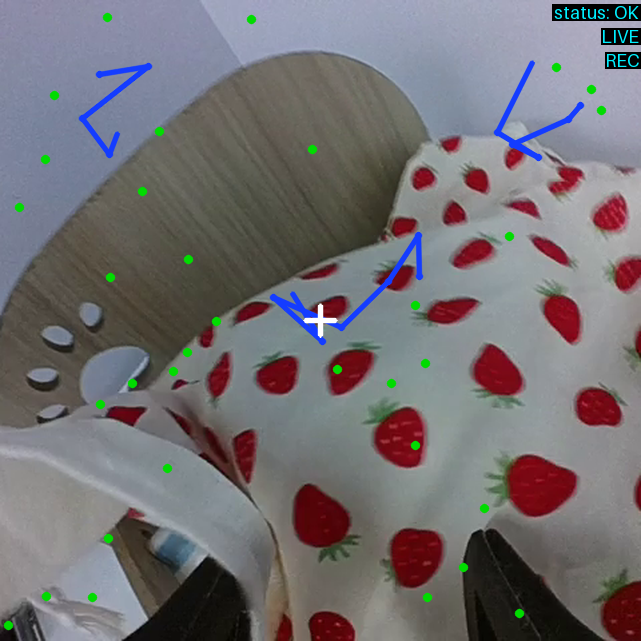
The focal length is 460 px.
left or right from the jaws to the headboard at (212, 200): left
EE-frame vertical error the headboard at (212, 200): 41 millimetres up
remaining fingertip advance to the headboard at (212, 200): 190 millimetres
